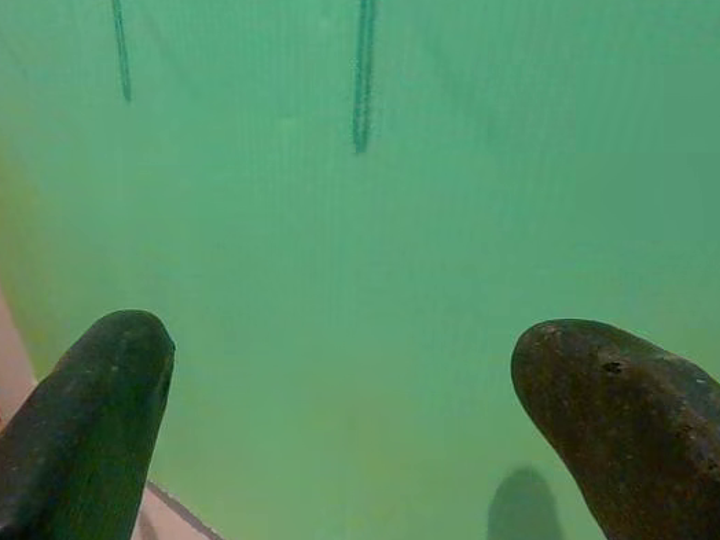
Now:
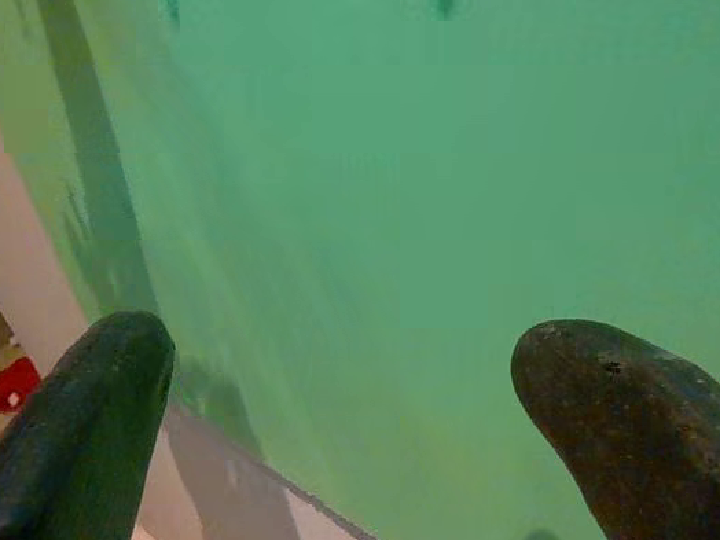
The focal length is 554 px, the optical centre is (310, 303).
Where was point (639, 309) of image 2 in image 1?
hidden
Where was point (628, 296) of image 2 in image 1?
hidden
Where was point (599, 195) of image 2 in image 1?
hidden
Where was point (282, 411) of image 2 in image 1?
[214, 463]
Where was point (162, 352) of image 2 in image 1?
on the gripper
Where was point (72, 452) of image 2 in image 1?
on the gripper
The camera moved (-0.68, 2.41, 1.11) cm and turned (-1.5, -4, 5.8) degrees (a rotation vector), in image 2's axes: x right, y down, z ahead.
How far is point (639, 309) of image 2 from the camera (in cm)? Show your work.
Same point in image 1: hidden, so can't triangulate
Depth by eye ≈ 12.9 cm
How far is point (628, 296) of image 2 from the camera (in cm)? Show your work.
Same point in image 1: hidden, so can't triangulate
Depth by eye ≈ 12.9 cm
